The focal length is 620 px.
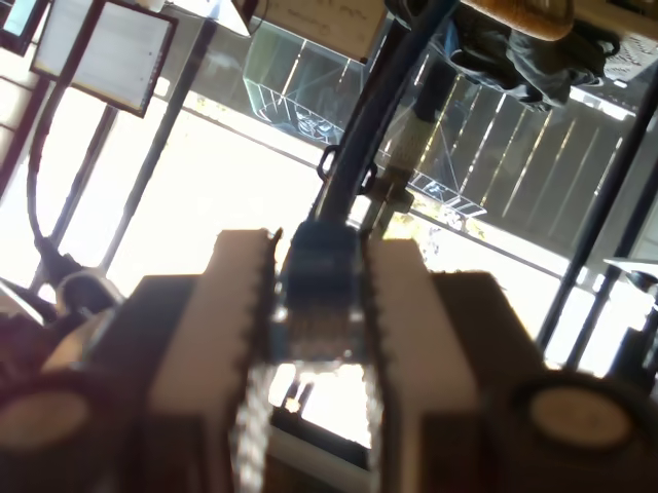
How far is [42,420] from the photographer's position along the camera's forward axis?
0.213 feet

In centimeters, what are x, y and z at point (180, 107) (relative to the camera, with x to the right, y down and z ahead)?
(-65.0, -63.8, 279.7)

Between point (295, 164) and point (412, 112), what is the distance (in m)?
0.648

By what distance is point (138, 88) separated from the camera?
1938 mm

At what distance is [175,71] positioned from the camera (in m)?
2.730

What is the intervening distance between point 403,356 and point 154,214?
119.11 inches

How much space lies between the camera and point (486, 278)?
0.104 meters

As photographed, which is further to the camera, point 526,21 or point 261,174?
point 261,174

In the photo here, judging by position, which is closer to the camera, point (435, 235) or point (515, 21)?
point (515, 21)

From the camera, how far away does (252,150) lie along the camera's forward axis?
119.29 inches

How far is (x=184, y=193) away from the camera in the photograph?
9.848 feet

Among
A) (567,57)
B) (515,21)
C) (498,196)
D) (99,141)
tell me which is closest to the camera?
(515,21)

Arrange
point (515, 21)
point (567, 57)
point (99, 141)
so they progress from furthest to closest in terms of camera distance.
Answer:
point (99, 141) > point (567, 57) > point (515, 21)

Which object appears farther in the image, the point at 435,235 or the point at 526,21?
the point at 435,235

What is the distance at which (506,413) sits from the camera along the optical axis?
7.2 cm

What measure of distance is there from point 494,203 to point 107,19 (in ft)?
6.349

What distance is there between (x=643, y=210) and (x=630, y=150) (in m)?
0.288

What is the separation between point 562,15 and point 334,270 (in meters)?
1.334

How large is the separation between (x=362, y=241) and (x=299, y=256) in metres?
0.016

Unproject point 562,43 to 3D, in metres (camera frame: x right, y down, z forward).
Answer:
(0.652, -0.571, 1.742)

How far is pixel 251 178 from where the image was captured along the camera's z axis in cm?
307.2

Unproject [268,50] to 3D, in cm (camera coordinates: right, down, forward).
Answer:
(-25.6, -88.7, 279.1)

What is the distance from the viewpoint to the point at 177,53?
2.712 m
